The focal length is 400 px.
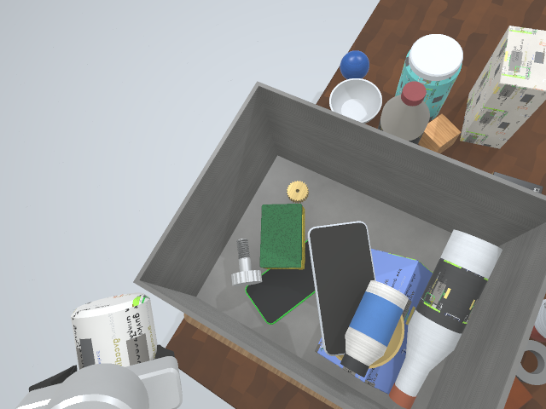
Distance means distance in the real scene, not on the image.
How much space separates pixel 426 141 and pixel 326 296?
353 mm

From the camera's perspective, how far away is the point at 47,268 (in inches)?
65.71

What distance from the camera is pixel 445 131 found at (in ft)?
2.165

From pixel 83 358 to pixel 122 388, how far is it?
17.0 centimetres

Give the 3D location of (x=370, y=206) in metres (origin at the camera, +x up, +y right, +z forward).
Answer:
(-0.004, 0.167, 0.679)

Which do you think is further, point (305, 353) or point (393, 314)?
point (305, 353)

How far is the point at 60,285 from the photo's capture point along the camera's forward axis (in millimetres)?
1638

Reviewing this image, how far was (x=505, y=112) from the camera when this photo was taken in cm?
59.0

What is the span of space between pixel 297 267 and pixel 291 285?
44 millimetres

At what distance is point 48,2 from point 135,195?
129.8 cm

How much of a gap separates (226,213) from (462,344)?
15.37 inches

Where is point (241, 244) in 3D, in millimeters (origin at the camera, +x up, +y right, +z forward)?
(-66, -51, 644)

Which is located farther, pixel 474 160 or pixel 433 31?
pixel 433 31

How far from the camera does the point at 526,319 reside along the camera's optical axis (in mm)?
405

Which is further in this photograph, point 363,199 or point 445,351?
point 363,199

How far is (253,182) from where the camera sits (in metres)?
0.679

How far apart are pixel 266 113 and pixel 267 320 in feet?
1.064

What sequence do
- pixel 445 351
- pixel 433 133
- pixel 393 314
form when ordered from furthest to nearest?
pixel 433 133 → pixel 445 351 → pixel 393 314

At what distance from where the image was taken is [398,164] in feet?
1.736

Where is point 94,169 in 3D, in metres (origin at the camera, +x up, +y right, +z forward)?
(0.160, -0.807, 1.791)

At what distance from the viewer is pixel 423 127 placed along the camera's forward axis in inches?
22.33

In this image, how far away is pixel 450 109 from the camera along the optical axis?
0.720 meters

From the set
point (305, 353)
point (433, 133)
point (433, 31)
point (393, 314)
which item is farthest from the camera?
point (433, 31)
